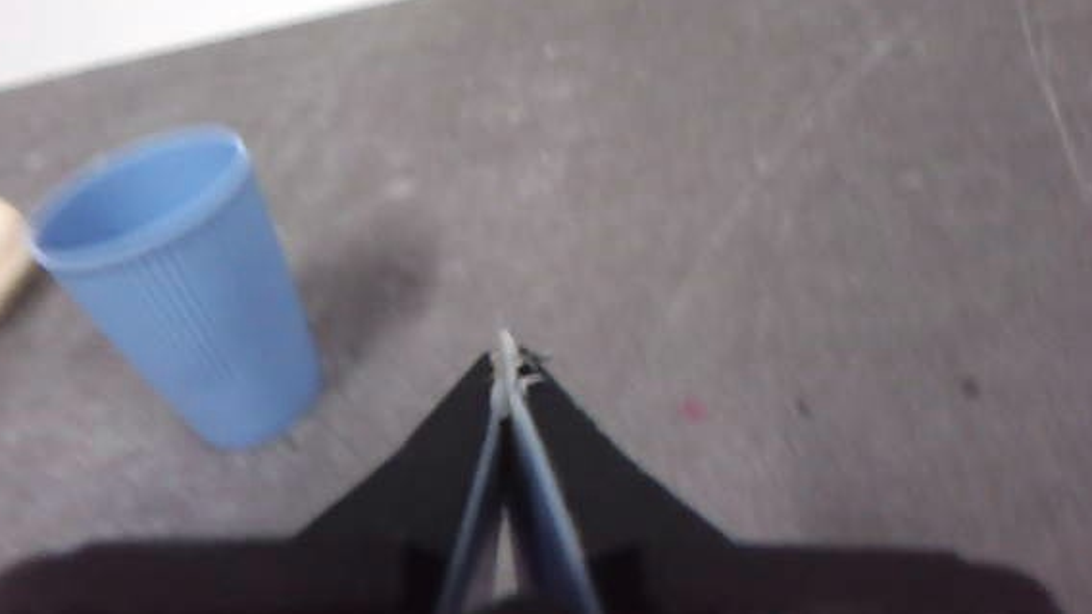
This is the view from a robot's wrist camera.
the cup at pixel [160, 239] length estimate (mm):
125
distance camera to the cup at pixel [160, 239] (mm):
283
